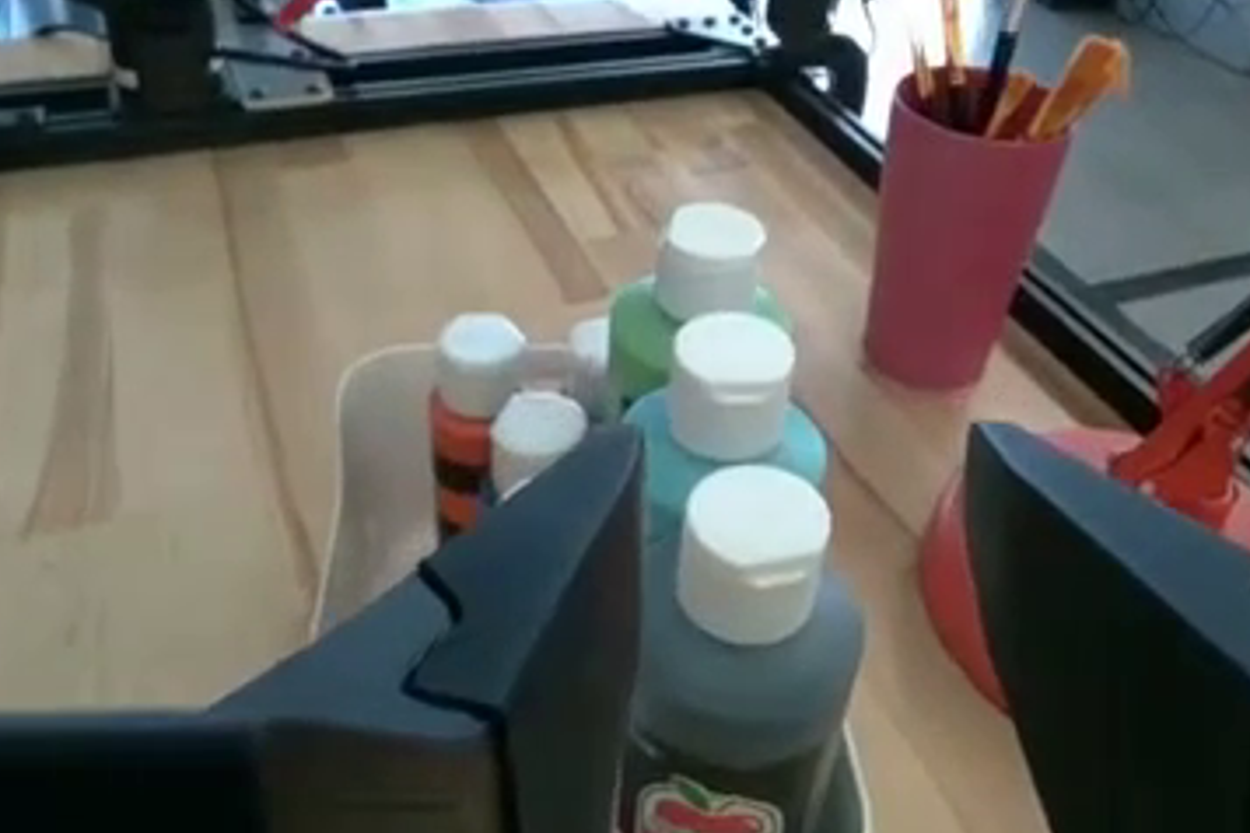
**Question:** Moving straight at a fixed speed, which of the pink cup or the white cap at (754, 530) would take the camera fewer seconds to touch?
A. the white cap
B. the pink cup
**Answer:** A.

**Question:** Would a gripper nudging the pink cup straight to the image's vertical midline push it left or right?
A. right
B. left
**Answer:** B.

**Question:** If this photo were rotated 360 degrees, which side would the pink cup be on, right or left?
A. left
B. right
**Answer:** B.

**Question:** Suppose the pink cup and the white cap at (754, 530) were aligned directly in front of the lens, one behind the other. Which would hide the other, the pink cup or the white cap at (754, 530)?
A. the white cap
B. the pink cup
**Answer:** A.

